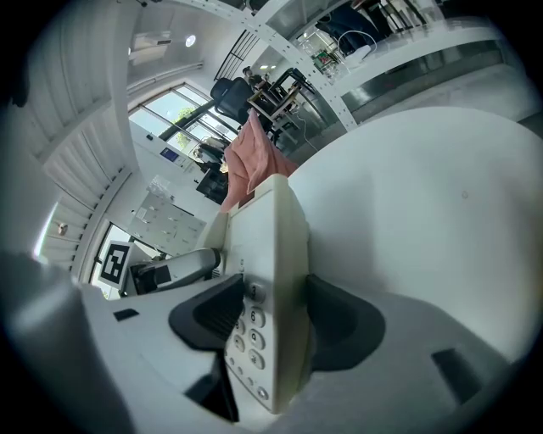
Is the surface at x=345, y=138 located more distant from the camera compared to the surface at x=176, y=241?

no

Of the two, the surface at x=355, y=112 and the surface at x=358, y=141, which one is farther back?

That would be the surface at x=355, y=112.

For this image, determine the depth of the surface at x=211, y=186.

I'd estimate 3141 millimetres.

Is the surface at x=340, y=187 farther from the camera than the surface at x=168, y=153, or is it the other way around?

The surface at x=168, y=153 is the farther one.

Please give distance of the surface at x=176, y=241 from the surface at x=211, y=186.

Roughly 1618 millimetres.

